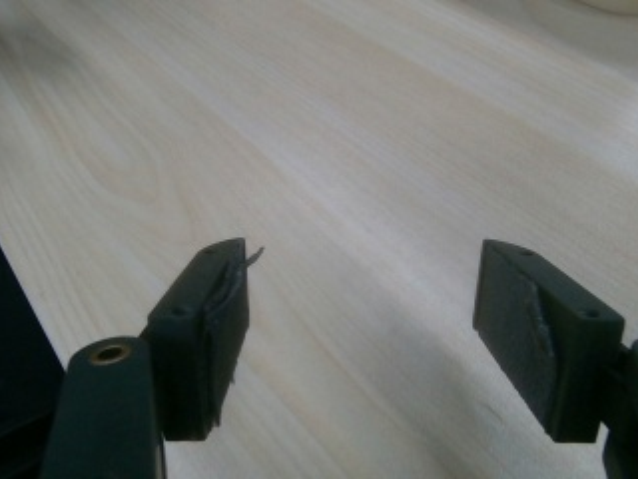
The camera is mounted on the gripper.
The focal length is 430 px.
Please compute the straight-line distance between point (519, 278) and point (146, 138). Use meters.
0.178
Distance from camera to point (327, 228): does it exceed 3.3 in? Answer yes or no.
yes
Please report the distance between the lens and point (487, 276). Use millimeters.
95
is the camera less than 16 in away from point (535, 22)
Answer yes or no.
yes
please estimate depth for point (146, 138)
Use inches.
8.0
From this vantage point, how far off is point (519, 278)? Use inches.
3.2
